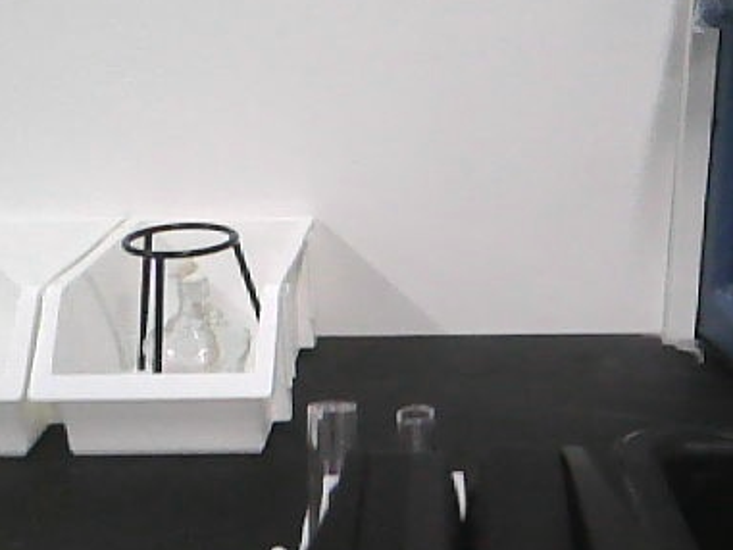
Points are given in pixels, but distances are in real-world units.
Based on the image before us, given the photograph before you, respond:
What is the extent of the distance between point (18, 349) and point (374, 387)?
25.7cm

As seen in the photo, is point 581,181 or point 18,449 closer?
point 18,449

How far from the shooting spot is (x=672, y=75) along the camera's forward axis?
77.4cm

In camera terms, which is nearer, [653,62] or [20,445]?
[20,445]

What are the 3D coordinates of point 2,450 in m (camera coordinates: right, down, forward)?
(-0.243, 0.119, 0.675)

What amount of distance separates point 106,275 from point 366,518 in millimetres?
686

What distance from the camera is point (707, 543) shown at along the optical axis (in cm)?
65.3

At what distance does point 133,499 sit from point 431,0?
43.9 centimetres

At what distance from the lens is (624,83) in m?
0.779

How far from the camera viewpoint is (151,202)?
2.745 ft

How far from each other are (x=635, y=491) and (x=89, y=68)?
0.540 m

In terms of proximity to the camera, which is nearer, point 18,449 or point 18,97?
point 18,449

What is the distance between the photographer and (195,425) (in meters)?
0.655

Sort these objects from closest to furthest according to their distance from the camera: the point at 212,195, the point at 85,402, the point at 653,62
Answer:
the point at 85,402 < the point at 653,62 < the point at 212,195

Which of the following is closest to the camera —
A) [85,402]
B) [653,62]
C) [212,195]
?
[85,402]

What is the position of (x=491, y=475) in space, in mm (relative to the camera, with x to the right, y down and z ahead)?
(14, 23, 109)

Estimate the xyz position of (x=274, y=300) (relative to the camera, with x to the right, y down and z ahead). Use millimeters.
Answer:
(-62, 17, 651)

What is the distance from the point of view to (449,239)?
0.831m

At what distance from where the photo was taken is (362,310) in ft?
2.813

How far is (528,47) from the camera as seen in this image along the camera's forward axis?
775mm

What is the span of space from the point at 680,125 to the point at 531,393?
261mm

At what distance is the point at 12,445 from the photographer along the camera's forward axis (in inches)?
26.51

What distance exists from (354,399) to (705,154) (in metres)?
0.354
